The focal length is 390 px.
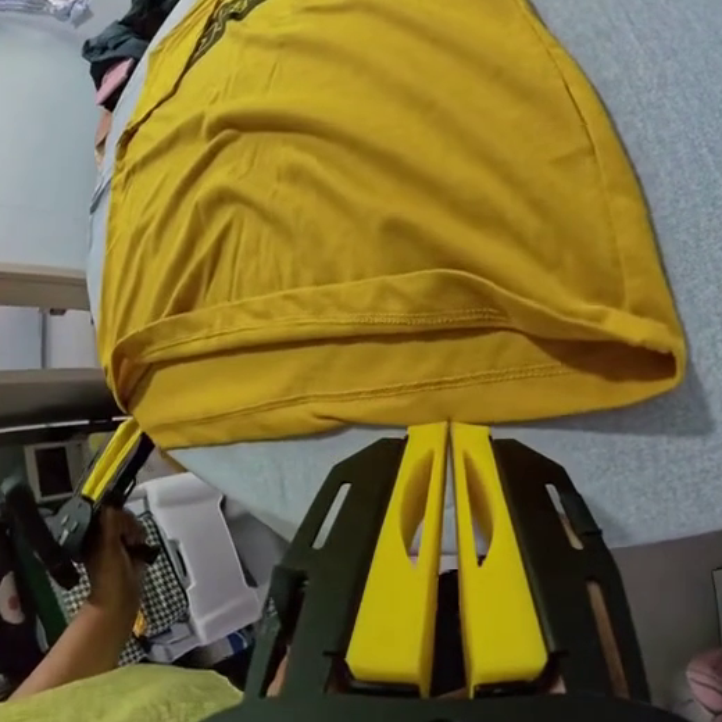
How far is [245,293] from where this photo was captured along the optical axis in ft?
1.145

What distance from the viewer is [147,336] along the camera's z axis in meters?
0.415

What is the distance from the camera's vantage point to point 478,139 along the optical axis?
9.04 inches

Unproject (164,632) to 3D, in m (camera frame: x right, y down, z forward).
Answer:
(-0.867, 1.009, 1.240)

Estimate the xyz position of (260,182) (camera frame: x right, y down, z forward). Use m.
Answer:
(-0.100, -0.170, 0.359)

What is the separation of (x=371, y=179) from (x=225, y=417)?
0.761 feet

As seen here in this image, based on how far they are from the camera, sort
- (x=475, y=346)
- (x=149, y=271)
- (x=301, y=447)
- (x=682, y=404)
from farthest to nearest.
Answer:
1. (x=149, y=271)
2. (x=301, y=447)
3. (x=475, y=346)
4. (x=682, y=404)

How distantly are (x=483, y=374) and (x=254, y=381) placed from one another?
198 mm

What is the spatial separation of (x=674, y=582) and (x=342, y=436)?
132.8 cm

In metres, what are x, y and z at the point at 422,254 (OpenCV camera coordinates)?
(0.037, -0.068, 0.245)

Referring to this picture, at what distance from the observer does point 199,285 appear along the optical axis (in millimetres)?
403

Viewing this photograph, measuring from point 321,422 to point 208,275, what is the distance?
21.6 cm

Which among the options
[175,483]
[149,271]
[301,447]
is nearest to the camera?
[301,447]

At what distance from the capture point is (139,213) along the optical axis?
0.545 m

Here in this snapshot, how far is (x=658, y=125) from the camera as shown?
0.166 metres

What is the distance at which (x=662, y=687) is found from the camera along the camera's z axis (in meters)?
0.763

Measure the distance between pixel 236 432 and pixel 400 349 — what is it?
18.0cm

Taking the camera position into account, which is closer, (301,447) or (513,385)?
(513,385)

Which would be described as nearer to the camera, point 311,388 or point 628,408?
point 628,408

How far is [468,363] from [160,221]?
0.463 metres

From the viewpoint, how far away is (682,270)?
0.156 metres

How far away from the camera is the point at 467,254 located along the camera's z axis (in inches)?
8.85
